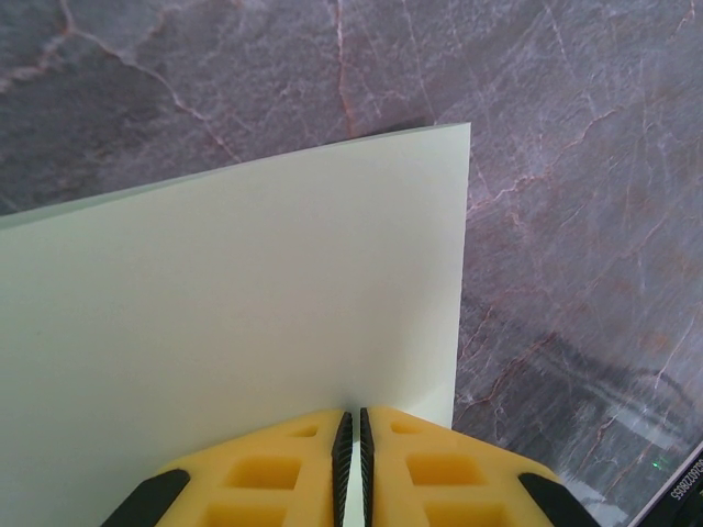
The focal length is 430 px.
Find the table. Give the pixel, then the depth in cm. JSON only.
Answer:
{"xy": [572, 165], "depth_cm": 10.6}

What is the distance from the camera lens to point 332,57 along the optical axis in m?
0.063

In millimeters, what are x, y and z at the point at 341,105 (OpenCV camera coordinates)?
(-1, -25, 67)

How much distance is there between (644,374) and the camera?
193 mm

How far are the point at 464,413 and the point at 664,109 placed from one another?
10.3 centimetres

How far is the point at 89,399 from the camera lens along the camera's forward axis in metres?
0.059

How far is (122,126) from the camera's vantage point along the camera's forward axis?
0.052 meters

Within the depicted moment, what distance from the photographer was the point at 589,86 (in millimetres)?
99

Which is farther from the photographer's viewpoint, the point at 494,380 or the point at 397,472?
the point at 494,380

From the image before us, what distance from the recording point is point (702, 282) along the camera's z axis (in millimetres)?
192

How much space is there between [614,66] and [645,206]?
2.13 inches

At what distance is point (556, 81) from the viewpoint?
0.303 feet

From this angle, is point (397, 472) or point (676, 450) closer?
point (397, 472)

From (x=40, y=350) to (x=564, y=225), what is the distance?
4.52 inches

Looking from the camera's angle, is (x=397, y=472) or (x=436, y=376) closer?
(x=397, y=472)

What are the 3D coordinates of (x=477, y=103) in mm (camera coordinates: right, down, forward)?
(25, -31, 82)

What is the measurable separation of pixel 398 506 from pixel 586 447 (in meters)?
0.166

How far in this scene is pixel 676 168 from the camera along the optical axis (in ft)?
0.455
